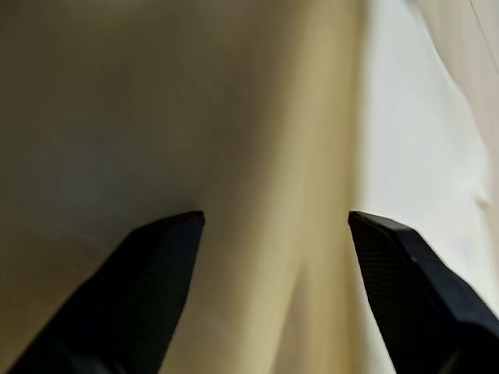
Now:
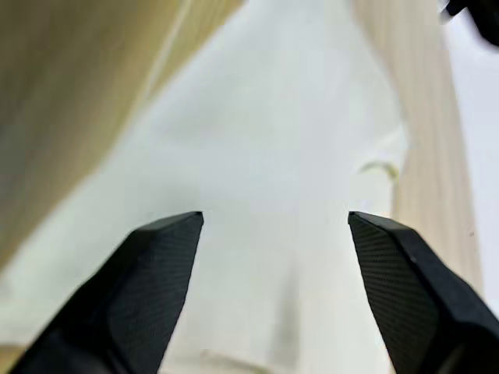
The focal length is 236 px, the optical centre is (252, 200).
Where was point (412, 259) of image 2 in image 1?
on the gripper
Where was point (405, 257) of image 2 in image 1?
on the gripper
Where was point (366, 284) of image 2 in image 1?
on the gripper
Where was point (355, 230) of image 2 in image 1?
on the gripper
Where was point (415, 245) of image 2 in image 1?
on the gripper
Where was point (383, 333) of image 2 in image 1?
on the gripper
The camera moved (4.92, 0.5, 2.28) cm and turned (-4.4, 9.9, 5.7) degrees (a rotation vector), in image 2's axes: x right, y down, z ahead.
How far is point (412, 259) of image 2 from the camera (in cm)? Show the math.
In image 1: it moves with the camera, so can't triangulate
Depth by eye: about 5.9 cm
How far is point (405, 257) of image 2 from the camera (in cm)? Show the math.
In image 1: it moves with the camera, so can't triangulate
Depth by eye: about 6.0 cm
